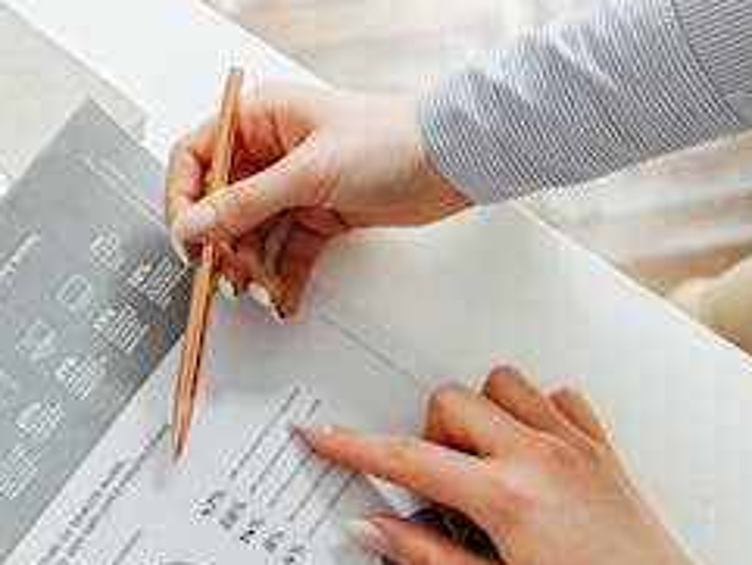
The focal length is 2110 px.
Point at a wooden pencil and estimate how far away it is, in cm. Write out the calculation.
Position in the image: (204, 270)
Opposite edges: (176, 457), (235, 67)
Span in the image = √((235 - 176)² + (457 - 67)²) = 394 px
Physical span ≈ 16.3 cm
Depth = focal length · physical span / span in the image = 2110 · 16.3 / 394 = 87.3 cm
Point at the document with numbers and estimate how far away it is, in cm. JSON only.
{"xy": [207, 557], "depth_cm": 86.2}
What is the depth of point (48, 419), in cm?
86.9
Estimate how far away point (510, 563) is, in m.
0.869
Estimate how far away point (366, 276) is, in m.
0.922
